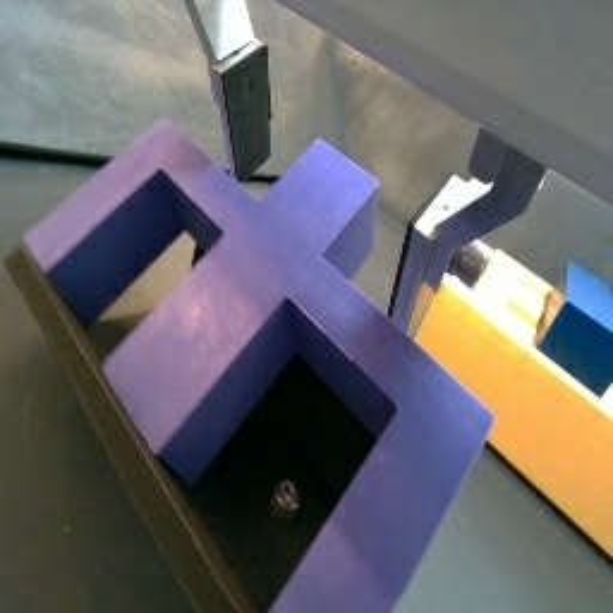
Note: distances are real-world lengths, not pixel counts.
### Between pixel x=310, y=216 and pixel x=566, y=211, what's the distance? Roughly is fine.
18 in

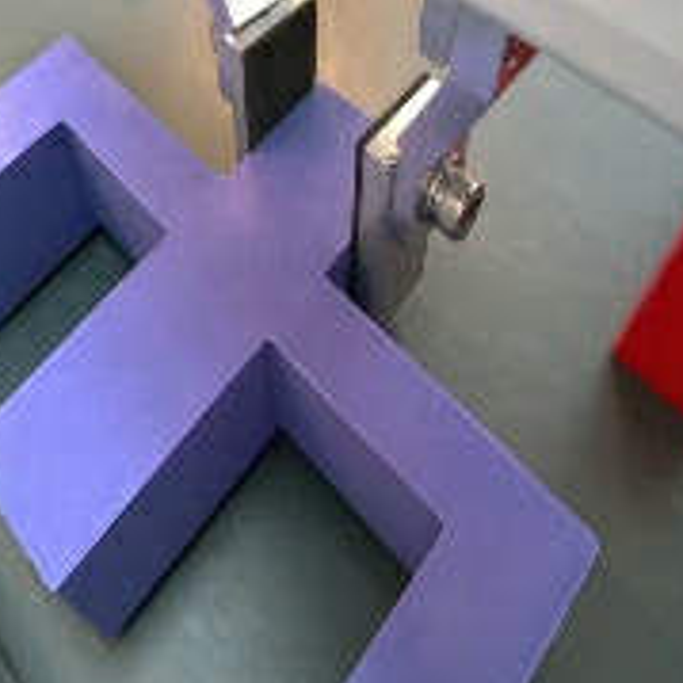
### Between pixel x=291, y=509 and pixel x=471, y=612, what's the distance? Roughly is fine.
2 in

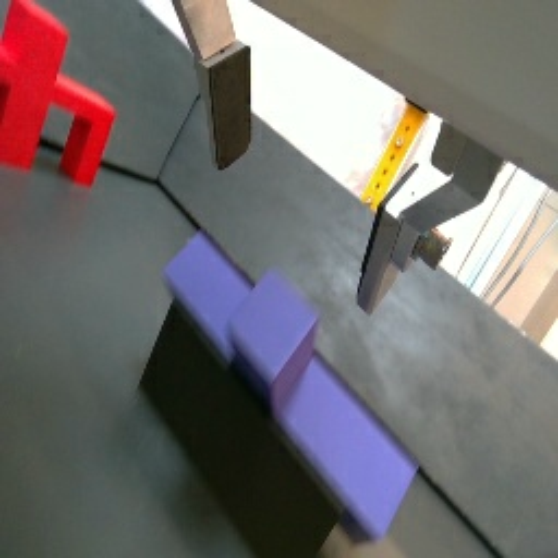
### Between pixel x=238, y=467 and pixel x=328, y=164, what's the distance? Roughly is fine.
19 in

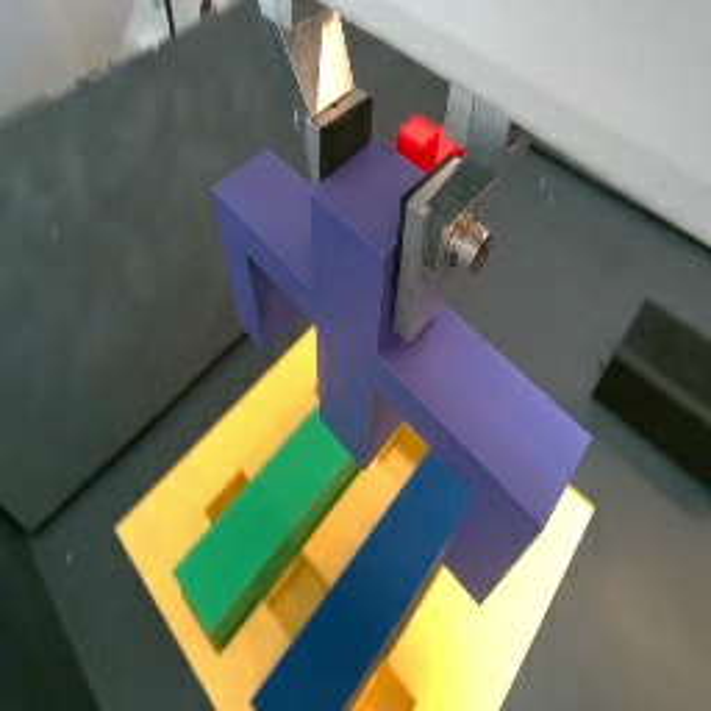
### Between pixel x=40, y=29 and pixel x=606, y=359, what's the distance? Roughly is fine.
33 in

